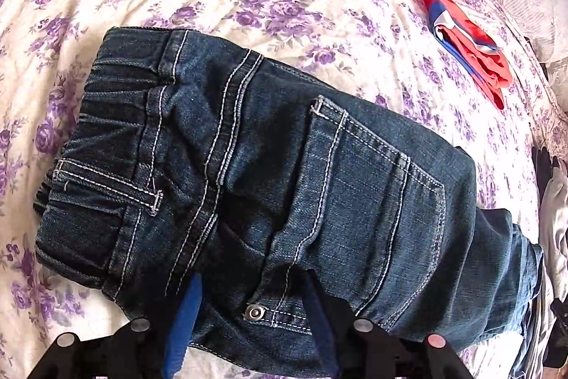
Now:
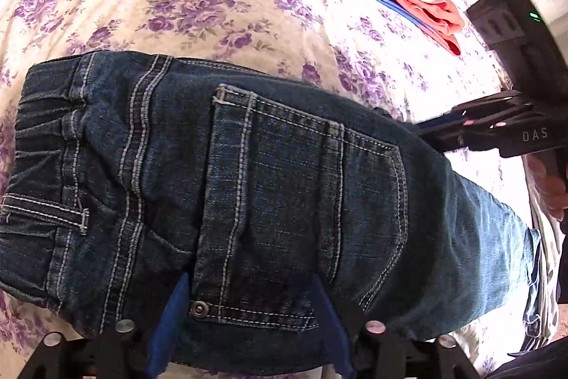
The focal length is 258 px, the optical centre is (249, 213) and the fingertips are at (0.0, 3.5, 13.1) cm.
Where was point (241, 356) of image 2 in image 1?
[279, 360]
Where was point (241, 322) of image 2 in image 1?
[290, 327]
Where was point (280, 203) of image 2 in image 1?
[347, 220]
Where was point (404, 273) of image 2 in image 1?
[426, 298]
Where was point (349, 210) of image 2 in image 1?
[400, 236]
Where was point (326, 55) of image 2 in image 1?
[395, 89]
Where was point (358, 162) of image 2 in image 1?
[414, 194]
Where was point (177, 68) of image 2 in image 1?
[267, 69]
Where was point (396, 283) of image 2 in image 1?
[419, 306]
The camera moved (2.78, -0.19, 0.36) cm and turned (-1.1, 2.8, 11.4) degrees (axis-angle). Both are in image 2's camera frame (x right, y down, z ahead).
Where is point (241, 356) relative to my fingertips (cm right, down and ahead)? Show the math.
Match in image 1: (279, 360)
Lens distortion: too large to triangulate
Depth by eye ≈ 11.3 cm
Right of the camera ≈ -0.4 cm
Down from the camera ≈ 7.1 cm
From the fingertips = (right, down, depth) - fingertips = (-0.4, 7.1, 11.3) - (0.0, 3.5, 13.1) = (-0.4, 3.6, -1.8) cm
Is that point where the fingertips would close? no
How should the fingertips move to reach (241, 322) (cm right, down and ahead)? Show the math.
Match in image 1: (290, 327)
Lens distortion: too large to triangulate
Depth by eye ≈ 11.2 cm
Right of the camera ≈ -0.4 cm
Down from the camera ≈ 5.1 cm
From the fingertips = (right, down, depth) - fingertips = (-0.4, 5.1, 11.2) - (0.0, 3.5, 13.1) = (-0.4, 1.6, -1.9) cm
Is that point where the fingertips would close? maybe
